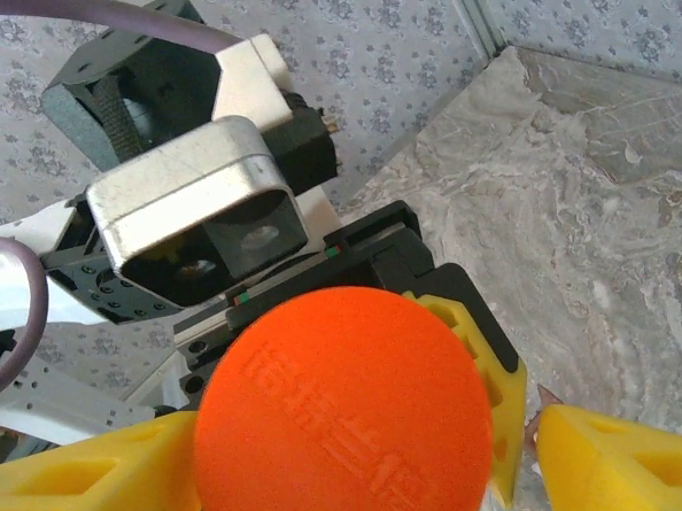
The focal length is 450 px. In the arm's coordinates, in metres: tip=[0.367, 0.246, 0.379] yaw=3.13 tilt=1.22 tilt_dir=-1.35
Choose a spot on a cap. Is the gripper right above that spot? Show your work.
Cap: at (346, 433)
Going straight down, the gripper lands at: (374, 429)
Gap right in the image ≈ 0.008 m, ignoring height (the point only appears left of the landing spot because of the viewpoint)
Gap up in the image ≈ -0.010 m
Image right, in the arm's axes = (cos(yaw), sin(yaw)) = (cos(3.13), sin(3.13)) = (-1.000, 0.012)
Image up, in the arm's axes = (-sin(yaw), cos(yaw)) = (-0.012, -1.000)
Move = gap right × image right + gap up × image up = 0.008 × (-1.000, 0.012) + (-0.010) × (-0.012, -1.000) = (-0.008, 0.010) m
Target = tip + move = (0.367, 0.246) + (-0.008, 0.010) = (0.359, 0.256) m
Length of the move = √((-0.008)² + 0.010²) = 0.013 m
Lined up (within 0.02 m)? 0.013 < 0.02, so yes
